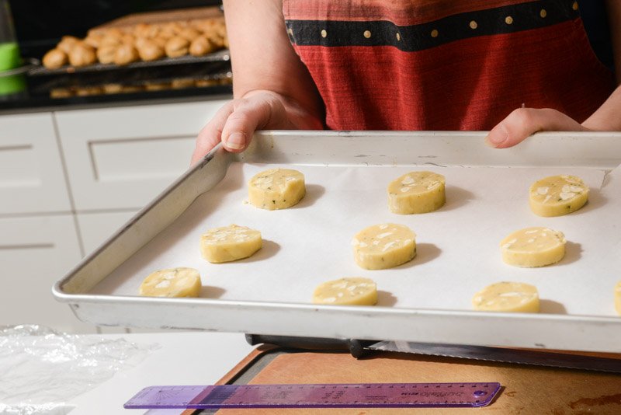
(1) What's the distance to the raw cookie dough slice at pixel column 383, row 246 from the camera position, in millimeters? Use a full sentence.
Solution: From the viewpoint of this photo, the raw cookie dough slice at pixel column 383, row 246 is 1073 mm away.
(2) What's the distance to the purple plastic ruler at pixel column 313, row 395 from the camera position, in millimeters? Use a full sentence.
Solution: From the viewpoint of this photo, the purple plastic ruler at pixel column 313, row 395 is 1082 mm away.
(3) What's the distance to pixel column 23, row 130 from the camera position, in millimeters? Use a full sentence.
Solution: From the viewpoint of this photo, pixel column 23, row 130 is 1938 mm away.
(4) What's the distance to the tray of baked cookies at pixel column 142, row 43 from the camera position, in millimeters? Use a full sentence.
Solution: From the viewpoint of this photo, the tray of baked cookies at pixel column 142, row 43 is 2080 mm away.
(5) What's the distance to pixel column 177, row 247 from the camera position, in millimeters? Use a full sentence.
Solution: From the viewpoint of this photo, pixel column 177, row 247 is 1125 mm away.
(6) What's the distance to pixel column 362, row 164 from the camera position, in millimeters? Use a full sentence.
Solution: From the viewpoint of this photo, pixel column 362, row 164 is 1216 mm away.
